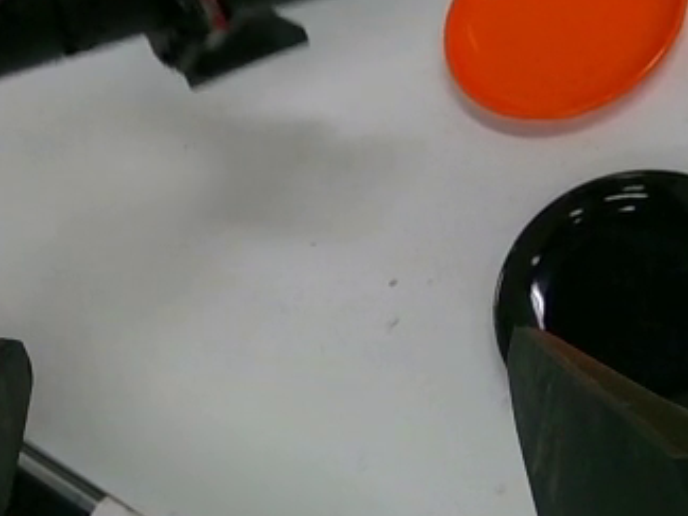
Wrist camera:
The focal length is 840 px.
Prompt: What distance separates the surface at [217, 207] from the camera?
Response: 62.3 cm.

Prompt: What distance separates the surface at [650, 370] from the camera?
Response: 43.9 cm.

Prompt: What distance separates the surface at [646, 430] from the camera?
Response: 9.8 cm.

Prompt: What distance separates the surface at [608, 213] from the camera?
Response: 47.2 cm.

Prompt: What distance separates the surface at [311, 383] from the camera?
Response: 53.5 cm.

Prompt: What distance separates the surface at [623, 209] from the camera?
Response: 46.9 cm.

